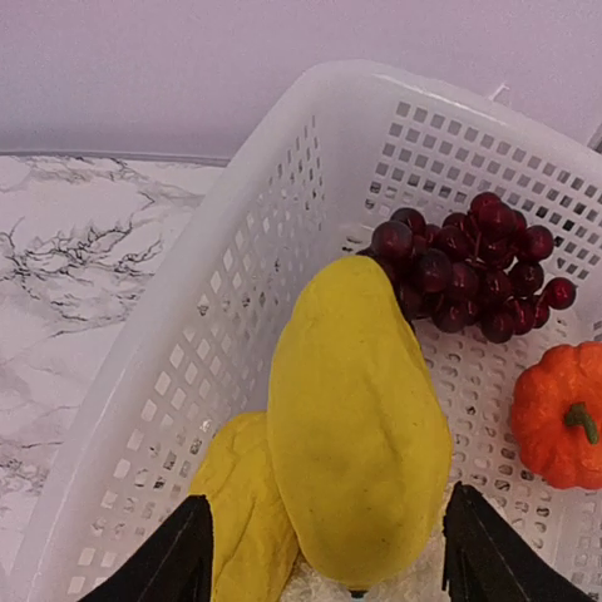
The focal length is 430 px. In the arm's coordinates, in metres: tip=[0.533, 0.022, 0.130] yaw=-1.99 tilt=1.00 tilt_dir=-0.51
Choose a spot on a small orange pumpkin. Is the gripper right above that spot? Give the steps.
Small orange pumpkin: pixel (580, 413)
Spot straight below the gripper: (313, 519)
Gap right in the image ≈ 0.129 m
Gap up in the image ≈ 0.038 m
Image right, in the arm's axes = (cos(yaw), sin(yaw)) = (cos(-1.99), sin(-1.99)) = (-0.407, -0.913)
Image up, in the arm's axes = (-sin(yaw), cos(yaw)) = (0.913, -0.407)
Move = gap right × image right + gap up × image up = 0.129 × (-0.407, -0.913) + 0.038 × (0.913, -0.407) = (-0.018, -0.133) m
New position = tip + move = (0.533, 0.022) + (-0.018, -0.133) = (0.515, -0.111) m
Length of the move = √((-0.018)² + (-0.133)²) = 0.134 m
Lined up (within 0.02 m)? 0.134 ≥ 0.02, so no
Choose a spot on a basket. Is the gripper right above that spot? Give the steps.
Basket: pixel (245, 270)
Spot straight below the gripper: (313, 519)
Gap right in the image ≈ -0.025 m
Gap up in the image ≈ 0.094 m
Image right, in the arm's axes = (cos(yaw), sin(yaw)) = (cos(-1.99), sin(-1.99)) = (-0.407, -0.913)
Image up, in the arm's axes = (-sin(yaw), cos(yaw)) = (0.913, -0.407)
Move = gap right × image right + gap up × image up = -0.025 × (-0.407, -0.913) + 0.094 × (0.913, -0.407) = (0.096, -0.015) m
New position = tip + move = (0.533, 0.022) + (0.096, -0.015) = (0.629, 0.007) m
Length of the move = √(0.096² + (-0.015)²) = 0.097 m
Lined up (within 0.02 m)? 0.097 ≥ 0.02, so no
